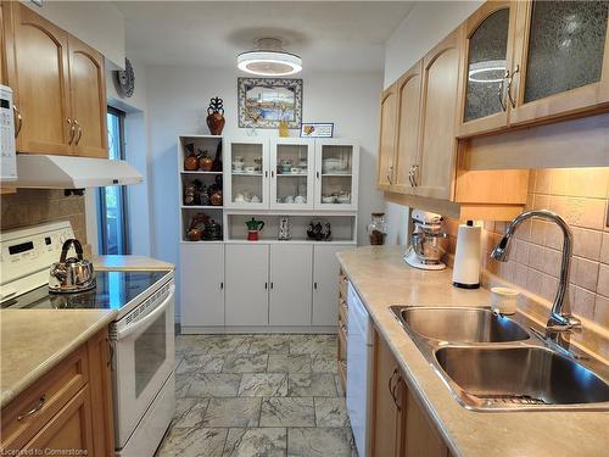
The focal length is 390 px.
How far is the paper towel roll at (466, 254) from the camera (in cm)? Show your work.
Edge pixels: (472, 220), (465, 288)
True size ~ 33.8 cm
Apparent size = sqrt((472 - 465)**2 + (288 - 220)**2) = 68 px
Distance from the camera = focal length * true size / apparent size = 390 * 33.8 / 68 = 193.9 cm
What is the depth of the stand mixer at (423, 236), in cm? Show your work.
Edge pixels: (425, 211), (425, 270)
True size ~ 36.1 cm
Apparent size = 270 - 211 = 59 px
Distance from the camera = focal length * true size / apparent size = 390 * 36.1 / 59 = 238.6 cm
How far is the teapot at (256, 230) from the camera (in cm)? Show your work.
Edge pixels: (253, 217), (253, 240)
True size ~ 23.3 cm
Apparent size = 240 - 217 = 23 px
Distance from the camera = focal length * true size / apparent size = 390 * 23.3 / 23 = 395.1 cm
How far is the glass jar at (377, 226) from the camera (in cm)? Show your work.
Edge pixels: (377, 212), (377, 245)
True size ~ 31.1 cm
Apparent size = 245 - 212 = 33 px
Distance from the camera = focal length * true size / apparent size = 390 * 31.1 / 33 = 367.5 cm
